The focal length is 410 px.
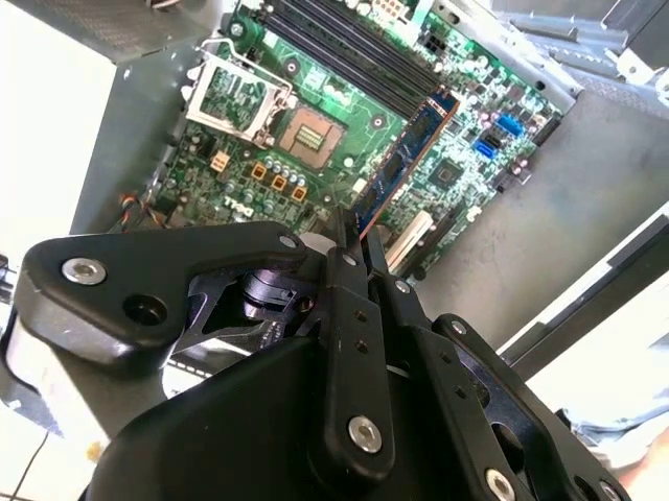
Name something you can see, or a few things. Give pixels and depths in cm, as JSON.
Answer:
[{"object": "ram", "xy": [402, 161], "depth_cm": 14.4}]

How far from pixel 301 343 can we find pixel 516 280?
0.242 meters

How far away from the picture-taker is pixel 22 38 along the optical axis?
0.523ft

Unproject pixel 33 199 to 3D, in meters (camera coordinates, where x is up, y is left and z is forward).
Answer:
(0.024, 0.143, 0.196)

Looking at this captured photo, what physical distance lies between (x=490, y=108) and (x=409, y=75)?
6.9cm

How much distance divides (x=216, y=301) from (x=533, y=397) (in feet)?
0.267

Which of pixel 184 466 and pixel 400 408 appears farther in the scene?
pixel 400 408

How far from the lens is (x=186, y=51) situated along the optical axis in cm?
25.1

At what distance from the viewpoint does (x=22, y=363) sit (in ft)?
0.233

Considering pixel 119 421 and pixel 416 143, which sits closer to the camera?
pixel 119 421

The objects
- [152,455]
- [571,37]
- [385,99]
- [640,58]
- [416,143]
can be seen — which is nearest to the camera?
[152,455]

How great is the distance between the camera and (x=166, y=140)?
0.327m

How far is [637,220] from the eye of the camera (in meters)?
0.226

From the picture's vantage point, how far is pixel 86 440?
0.202 feet

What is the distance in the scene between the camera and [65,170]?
18.9 centimetres

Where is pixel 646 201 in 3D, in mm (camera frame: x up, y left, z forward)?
(26, -172, 225)

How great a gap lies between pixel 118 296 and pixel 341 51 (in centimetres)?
26.5

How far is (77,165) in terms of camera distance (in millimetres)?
187
